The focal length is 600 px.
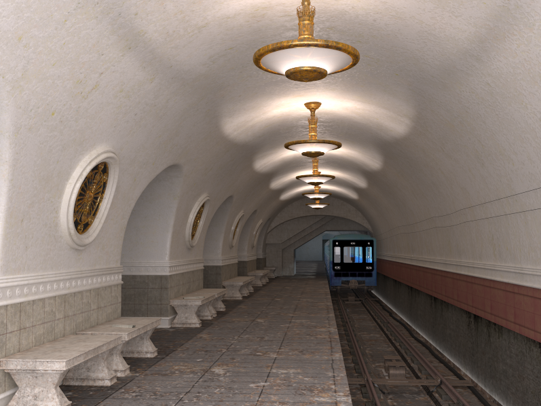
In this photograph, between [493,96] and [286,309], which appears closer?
[493,96]

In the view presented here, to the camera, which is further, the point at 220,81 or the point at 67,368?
the point at 220,81

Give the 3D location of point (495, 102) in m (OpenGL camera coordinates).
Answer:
(2.55, 1.13, -6.83)

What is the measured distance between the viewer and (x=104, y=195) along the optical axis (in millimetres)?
7439

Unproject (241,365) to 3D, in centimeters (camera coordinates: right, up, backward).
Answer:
(-37, -205, -757)

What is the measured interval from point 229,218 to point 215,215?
1.81 feet

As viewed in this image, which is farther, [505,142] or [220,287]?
[220,287]

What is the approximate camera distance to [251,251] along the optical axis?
24.7 meters

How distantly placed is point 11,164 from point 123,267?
6.32 m

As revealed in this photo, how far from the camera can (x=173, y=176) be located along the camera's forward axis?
416 inches

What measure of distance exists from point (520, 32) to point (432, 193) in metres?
7.60

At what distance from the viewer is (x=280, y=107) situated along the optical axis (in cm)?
1059

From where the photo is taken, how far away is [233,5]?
603 centimetres

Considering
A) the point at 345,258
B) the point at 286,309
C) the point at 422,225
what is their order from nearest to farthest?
the point at 286,309
the point at 422,225
the point at 345,258

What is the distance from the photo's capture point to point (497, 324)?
31.8 feet

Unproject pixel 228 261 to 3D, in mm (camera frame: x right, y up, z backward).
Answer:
(-1296, -1788, -18510)

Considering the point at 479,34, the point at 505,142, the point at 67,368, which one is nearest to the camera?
the point at 67,368

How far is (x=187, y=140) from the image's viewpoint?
30.9 ft

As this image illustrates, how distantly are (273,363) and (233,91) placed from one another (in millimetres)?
3871

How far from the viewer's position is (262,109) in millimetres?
10368

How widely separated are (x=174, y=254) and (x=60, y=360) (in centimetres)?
647

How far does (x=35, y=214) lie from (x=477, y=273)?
7574mm

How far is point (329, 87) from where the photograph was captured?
9526mm
